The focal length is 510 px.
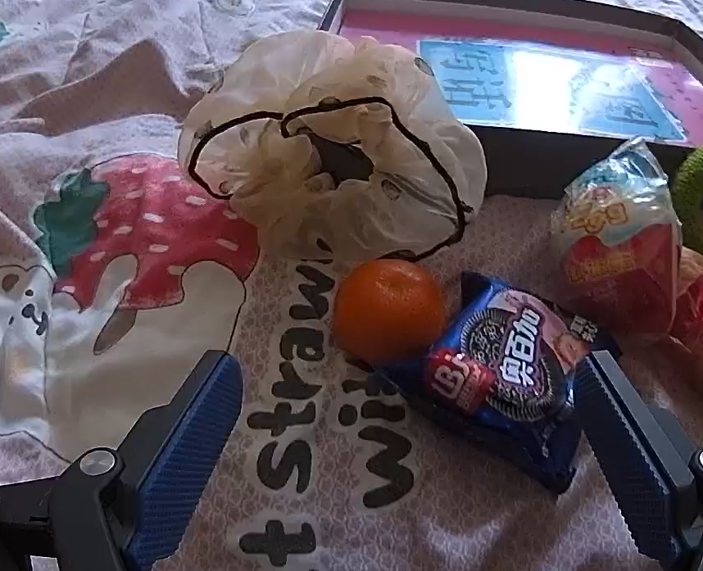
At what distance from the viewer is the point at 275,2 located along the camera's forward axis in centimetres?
36.7

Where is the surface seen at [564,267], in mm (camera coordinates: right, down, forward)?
(77, -5, 173)

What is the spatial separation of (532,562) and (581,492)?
27mm

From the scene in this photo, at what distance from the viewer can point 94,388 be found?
6.37 inches

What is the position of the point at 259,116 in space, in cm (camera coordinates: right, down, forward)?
(-3.3, -5.8, 16.7)

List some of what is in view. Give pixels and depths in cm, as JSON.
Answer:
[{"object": "dark blue sandwich-cookie packet", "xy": [506, 382], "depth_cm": 14.4}]

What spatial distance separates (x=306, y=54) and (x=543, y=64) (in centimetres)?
22.2

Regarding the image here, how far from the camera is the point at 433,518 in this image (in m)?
0.137

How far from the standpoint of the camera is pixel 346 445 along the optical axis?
0.154 m

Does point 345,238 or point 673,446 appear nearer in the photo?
point 673,446

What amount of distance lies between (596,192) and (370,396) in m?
0.108

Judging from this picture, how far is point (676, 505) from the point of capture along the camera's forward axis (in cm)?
6.2

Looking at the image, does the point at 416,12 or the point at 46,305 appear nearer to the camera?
the point at 46,305

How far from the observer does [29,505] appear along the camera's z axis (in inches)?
2.70

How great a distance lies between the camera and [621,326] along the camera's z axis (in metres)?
0.161

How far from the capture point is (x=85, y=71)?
0.290 meters

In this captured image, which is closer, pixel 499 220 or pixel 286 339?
pixel 286 339

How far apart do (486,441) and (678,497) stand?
0.083 meters
